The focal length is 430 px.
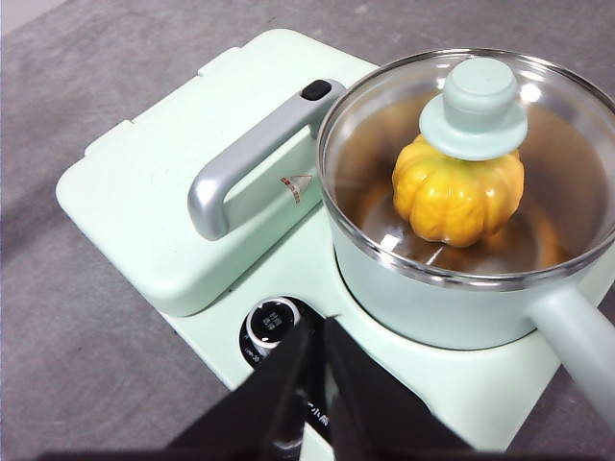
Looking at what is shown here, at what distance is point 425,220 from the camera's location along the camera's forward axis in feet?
0.898

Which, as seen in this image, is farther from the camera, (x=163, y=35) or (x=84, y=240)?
(x=163, y=35)

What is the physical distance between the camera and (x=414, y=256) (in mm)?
290

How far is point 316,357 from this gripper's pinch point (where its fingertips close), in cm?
13.7

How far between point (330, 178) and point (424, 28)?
384 mm

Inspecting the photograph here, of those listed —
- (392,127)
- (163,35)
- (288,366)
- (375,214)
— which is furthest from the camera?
(163,35)

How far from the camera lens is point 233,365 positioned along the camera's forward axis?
0.267 metres

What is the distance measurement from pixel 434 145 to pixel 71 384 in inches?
12.46

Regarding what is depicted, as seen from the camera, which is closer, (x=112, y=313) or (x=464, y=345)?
(x=464, y=345)

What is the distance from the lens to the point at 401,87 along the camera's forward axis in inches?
10.57

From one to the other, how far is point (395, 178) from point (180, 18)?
488 mm

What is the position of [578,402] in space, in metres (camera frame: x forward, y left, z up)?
(0.280, -0.170, -0.112)

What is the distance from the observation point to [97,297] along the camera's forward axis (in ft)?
1.227

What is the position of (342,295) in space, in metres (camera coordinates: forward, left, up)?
(0.283, -0.018, -0.043)

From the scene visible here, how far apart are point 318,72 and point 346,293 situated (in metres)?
0.193

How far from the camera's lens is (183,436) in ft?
0.231

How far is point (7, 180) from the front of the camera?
47.3 centimetres

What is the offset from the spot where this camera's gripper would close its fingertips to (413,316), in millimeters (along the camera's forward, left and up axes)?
(111, -52, -18)

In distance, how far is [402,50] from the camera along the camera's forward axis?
0.510 metres

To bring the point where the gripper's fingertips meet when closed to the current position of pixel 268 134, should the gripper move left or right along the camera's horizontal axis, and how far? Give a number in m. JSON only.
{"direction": "left", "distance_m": 0.031}

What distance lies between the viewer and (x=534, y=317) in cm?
20.7

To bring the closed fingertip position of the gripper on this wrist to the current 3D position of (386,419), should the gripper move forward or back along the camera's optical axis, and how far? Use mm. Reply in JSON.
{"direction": "back", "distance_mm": 50}

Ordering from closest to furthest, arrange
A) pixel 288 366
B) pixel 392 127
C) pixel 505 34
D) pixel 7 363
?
pixel 288 366
pixel 392 127
pixel 7 363
pixel 505 34

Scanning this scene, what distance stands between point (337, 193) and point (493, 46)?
35.8 centimetres

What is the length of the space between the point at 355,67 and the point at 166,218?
0.196 meters

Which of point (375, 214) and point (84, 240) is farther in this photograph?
point (84, 240)

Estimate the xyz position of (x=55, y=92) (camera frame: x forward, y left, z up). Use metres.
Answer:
(0.557, 0.332, 0.175)
